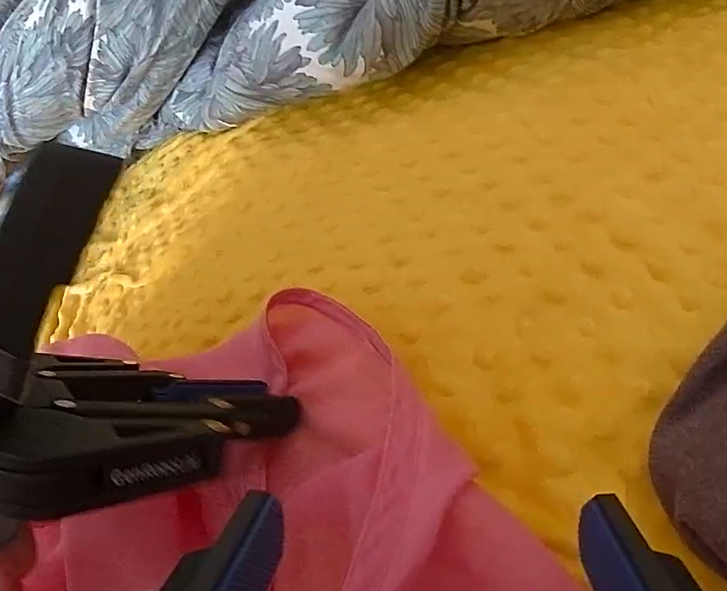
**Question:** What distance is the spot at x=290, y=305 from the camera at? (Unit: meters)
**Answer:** 0.248 m

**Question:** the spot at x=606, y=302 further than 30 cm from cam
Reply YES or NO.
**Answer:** NO

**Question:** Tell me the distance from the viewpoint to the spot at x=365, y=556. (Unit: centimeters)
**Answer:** 14.8 cm

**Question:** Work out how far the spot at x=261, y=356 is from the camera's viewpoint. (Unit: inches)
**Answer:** 8.9 in

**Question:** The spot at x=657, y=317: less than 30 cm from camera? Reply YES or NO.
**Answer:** YES

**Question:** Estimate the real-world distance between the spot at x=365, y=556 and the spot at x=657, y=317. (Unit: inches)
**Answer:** 5.1 in

